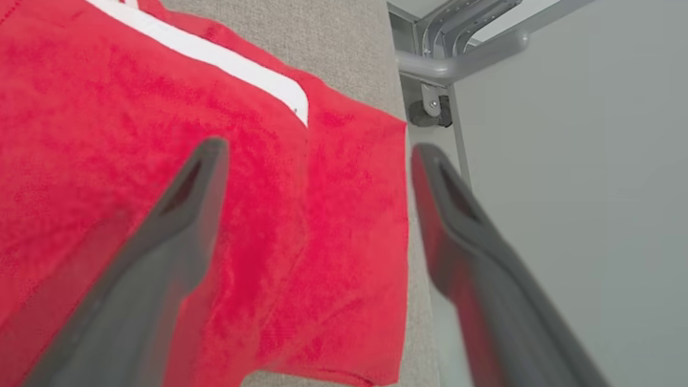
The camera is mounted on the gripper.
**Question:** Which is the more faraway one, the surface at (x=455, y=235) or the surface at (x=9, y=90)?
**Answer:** surface at (x=9, y=90)

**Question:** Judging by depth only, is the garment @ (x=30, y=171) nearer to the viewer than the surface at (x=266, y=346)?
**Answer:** Yes

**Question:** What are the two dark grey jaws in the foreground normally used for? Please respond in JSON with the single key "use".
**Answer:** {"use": "grasping and holding objects"}

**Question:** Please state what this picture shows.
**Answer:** The picture shows a red, soft-looking piece of fabric with a white stripe lying on a grey textile surface, seen between two gripper fingers.

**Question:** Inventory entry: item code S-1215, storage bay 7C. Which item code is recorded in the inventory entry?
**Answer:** Item code S-1215

